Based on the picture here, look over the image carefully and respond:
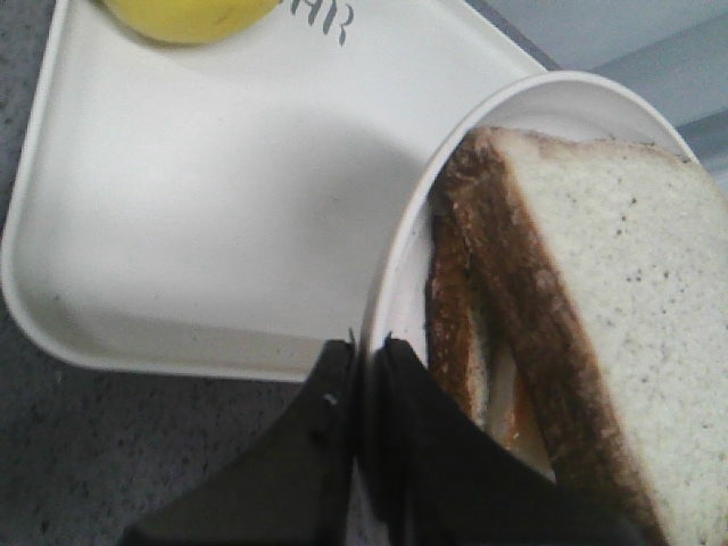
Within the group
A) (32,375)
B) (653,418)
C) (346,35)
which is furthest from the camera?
(346,35)

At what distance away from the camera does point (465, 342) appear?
0.14 metres

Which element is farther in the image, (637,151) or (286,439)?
(637,151)

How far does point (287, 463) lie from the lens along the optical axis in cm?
7.2

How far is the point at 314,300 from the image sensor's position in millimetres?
255

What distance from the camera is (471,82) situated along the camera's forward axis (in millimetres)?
397

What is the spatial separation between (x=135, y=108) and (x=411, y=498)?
19.1 cm

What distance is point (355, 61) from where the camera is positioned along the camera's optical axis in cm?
31.5

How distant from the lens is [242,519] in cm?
6.0

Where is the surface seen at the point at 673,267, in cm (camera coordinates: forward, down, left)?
(15.9, 0.6, -8.7)

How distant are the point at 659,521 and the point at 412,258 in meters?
0.08

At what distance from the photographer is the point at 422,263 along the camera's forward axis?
152mm

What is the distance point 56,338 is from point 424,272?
0.11 metres

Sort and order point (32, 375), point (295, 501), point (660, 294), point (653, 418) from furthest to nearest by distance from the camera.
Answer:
point (32, 375) > point (660, 294) > point (653, 418) > point (295, 501)

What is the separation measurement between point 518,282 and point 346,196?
0.16 m

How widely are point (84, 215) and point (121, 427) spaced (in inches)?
2.88

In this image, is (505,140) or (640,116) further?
(640,116)

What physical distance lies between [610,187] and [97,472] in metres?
0.18

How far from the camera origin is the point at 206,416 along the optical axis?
0.689ft

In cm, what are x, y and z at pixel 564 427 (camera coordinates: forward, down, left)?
(12.5, 4.0, -4.4)

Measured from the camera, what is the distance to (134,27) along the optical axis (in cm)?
21.3

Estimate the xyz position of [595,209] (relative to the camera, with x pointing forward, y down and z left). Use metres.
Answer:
(0.150, -0.010, -0.061)

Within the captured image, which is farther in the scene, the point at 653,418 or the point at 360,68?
the point at 360,68
